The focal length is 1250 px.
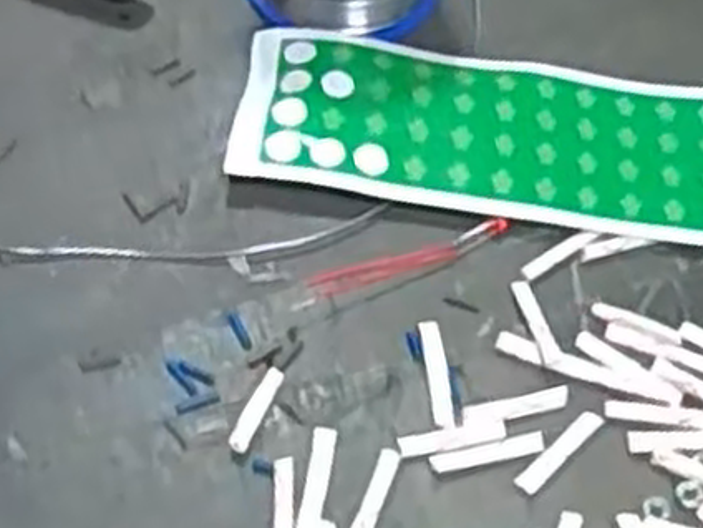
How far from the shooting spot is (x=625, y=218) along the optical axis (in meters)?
0.370

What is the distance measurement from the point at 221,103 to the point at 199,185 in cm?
3.1

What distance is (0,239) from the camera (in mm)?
351

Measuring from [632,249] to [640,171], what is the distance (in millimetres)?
28

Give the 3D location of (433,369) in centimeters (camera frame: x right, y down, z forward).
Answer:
(2.2, 2.8, 34.1)

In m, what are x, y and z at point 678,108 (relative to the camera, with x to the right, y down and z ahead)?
(0.104, -0.049, 0.394)

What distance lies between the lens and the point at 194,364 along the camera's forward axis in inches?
13.31

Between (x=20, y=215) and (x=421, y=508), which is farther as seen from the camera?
(x=20, y=215)

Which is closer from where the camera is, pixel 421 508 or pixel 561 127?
pixel 421 508

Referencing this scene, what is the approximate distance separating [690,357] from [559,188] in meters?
0.062

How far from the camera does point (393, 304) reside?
35.2cm

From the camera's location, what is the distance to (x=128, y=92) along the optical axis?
381mm

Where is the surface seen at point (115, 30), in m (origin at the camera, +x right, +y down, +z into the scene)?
(-0.075, -0.074, 0.394)

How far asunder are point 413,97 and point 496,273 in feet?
0.202

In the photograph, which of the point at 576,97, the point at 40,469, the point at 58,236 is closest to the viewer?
the point at 40,469

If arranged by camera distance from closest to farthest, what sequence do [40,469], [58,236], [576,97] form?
[40,469]
[58,236]
[576,97]

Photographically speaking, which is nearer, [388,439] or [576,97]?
[388,439]

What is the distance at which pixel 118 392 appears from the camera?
1.092ft

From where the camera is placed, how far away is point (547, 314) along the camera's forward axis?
35.1 cm

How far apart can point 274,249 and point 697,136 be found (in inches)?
5.49

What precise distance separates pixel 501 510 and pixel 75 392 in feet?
0.376

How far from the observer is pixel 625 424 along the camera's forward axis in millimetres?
337

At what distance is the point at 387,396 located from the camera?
0.337 m
